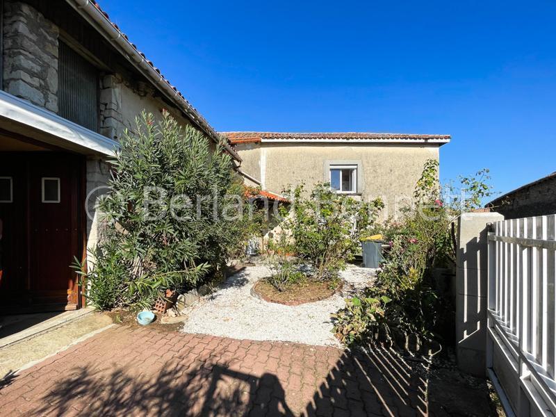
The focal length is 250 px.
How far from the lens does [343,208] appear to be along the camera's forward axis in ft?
21.3

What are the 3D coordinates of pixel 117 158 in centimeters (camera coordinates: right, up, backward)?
(-294, 92, -453)

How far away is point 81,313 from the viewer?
4.60m

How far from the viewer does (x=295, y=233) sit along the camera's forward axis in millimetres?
6508

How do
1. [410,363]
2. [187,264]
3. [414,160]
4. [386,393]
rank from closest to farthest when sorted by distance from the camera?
[386,393], [410,363], [187,264], [414,160]

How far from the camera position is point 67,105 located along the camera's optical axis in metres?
4.65

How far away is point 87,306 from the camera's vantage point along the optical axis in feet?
16.0

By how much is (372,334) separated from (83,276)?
5.28 meters

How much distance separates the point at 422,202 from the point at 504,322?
4.22 metres

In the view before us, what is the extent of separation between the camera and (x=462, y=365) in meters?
3.11

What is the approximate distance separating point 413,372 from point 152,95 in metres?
8.00

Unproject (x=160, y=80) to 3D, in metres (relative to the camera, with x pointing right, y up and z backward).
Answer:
(-2.66, 2.90, -5.61)

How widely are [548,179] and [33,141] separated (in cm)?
1479

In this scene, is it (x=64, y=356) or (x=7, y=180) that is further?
(x=7, y=180)

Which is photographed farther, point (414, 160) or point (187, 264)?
point (414, 160)

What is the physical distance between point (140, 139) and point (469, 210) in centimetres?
692

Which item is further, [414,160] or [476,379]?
[414,160]

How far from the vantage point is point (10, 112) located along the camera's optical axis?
298 cm

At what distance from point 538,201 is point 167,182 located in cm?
1339

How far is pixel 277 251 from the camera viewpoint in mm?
6586

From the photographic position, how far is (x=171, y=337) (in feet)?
13.0

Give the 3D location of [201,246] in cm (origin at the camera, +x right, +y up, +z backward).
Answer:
(-153, -76, -495)

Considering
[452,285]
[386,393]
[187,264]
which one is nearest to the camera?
[386,393]
